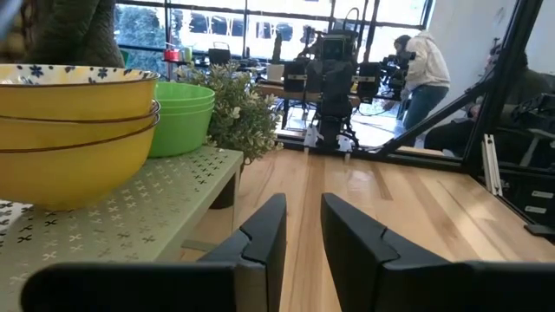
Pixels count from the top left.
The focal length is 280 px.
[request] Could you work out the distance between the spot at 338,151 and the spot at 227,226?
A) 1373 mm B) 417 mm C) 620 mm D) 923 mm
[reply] B)
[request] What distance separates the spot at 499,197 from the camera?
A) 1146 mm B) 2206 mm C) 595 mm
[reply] C)
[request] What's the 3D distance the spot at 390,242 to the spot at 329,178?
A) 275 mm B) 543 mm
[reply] B)
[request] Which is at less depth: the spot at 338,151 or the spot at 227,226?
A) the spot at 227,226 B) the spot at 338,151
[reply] A)
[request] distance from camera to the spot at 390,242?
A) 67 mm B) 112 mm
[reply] A)
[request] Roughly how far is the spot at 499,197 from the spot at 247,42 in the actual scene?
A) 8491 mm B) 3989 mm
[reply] B)
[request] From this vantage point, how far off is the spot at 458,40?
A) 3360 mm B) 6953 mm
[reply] A)
